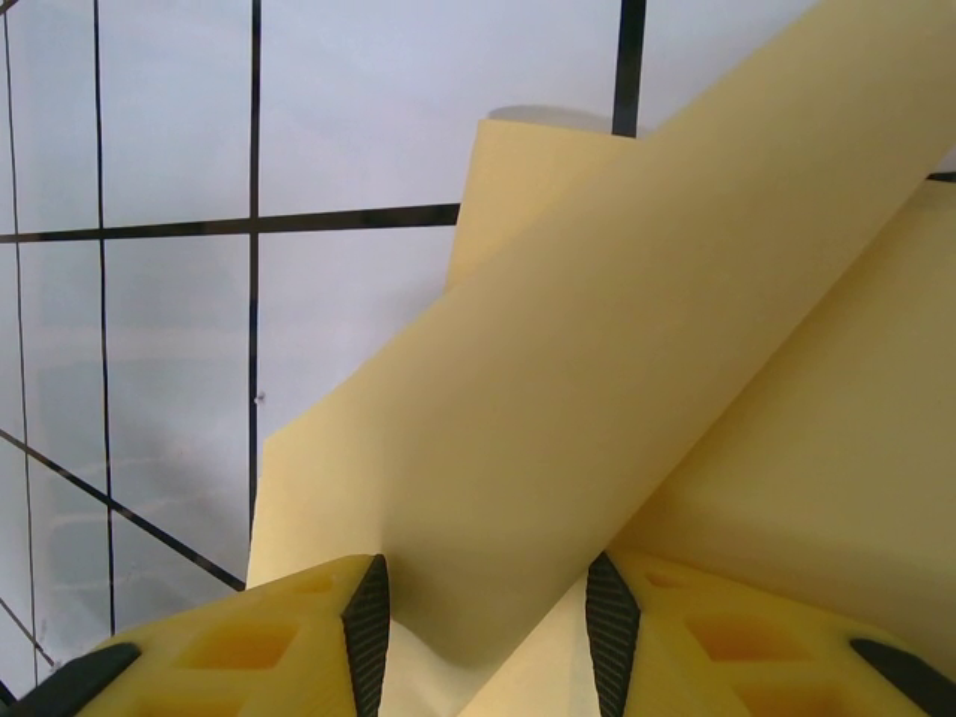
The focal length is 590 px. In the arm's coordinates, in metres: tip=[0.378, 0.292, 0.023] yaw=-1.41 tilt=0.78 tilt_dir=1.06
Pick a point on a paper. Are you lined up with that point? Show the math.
Paper: pixel (486, 454)
Going straight down, the gripper lands at: (490, 582)
Offset right in the picture ≈ 0.000 m
Offset up in the picture ≈ 0.020 m
Picture right, in the arm's axes = (cos(yaw), sin(yaw)) = (cos(-1.41), sin(-1.41)) = (0.160, -0.987)
Picture up, in the arm's axes = (-sin(yaw), cos(yaw)) = (0.987, 0.160)
Move = offset right · picture right + offset up · picture up = 0.000 · (0.160, -0.987) + 0.020 · (0.987, 0.160) = (0.020, 0.003) m
Goal = tip + move = (0.378, 0.292) + (0.020, 0.003) = (0.398, 0.295) m
Distance to move = √(0.020² + 0.003²) = 0.02022 m
Lined up (within 0.02 m)? 0.02022 ≥ 0.02, so no
